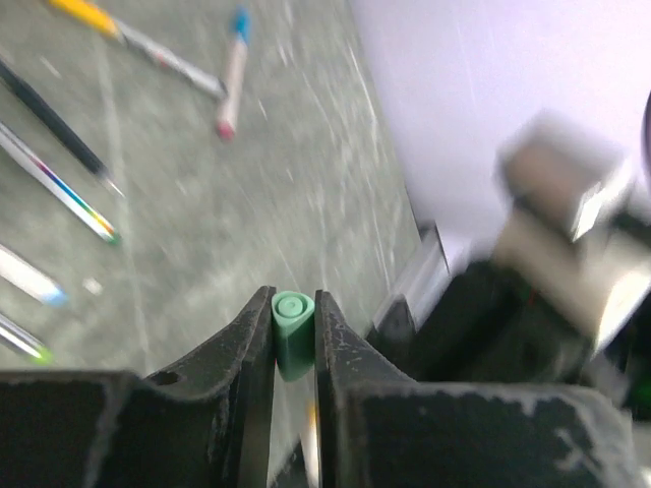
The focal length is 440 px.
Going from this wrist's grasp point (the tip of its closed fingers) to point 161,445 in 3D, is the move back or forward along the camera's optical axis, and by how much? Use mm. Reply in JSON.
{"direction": "back", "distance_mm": 106}

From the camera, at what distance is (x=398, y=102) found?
26.60 inches

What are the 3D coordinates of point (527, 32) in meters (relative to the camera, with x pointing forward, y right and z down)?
(0.556, 0.255, -0.268)

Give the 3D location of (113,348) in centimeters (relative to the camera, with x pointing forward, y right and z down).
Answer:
(26.8, -13.2, 6.5)

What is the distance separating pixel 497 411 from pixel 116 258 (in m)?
0.283

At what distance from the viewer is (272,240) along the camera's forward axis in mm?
402

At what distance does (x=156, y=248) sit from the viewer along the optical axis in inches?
11.83

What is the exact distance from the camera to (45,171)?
0.774 feet

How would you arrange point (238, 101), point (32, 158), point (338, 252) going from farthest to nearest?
1. point (338, 252)
2. point (238, 101)
3. point (32, 158)

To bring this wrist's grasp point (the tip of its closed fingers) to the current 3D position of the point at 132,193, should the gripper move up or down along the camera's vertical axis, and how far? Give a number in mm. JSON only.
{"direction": "up", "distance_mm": 52}

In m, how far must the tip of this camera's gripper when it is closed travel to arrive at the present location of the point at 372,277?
0.415

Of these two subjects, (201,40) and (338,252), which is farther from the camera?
(338,252)

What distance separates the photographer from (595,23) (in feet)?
1.713

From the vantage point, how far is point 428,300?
700 millimetres

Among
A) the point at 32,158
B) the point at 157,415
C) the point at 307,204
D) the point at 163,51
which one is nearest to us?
the point at 157,415

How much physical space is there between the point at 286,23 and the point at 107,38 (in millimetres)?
219

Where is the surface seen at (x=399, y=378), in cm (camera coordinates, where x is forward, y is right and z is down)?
(7.8, 1.3, 2.4)

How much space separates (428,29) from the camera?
60.8 cm

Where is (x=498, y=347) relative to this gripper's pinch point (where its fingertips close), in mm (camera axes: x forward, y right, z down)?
(26, 78, 23)

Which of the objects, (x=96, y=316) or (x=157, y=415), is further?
(x=96, y=316)

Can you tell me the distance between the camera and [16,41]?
239 mm

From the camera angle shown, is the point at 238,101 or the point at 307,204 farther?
the point at 307,204

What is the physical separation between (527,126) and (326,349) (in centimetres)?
61.4

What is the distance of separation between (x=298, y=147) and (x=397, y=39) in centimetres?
29.8

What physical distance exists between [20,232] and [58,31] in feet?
0.409

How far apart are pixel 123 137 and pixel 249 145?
123 mm

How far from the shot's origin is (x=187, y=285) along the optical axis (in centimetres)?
31.9
